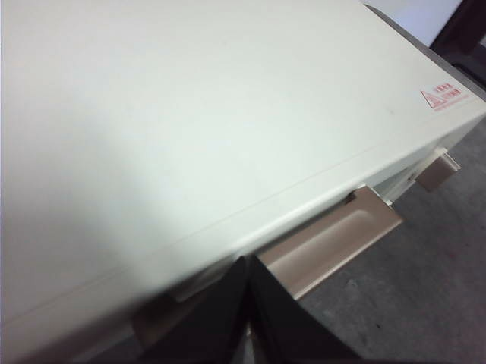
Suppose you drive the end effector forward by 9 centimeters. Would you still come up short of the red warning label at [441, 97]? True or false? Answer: True
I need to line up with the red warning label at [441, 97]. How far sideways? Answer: Right by 13.2 centimeters
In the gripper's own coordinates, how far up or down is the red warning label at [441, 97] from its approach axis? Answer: Up by 4.2 centimeters
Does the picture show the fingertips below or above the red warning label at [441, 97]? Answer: Below
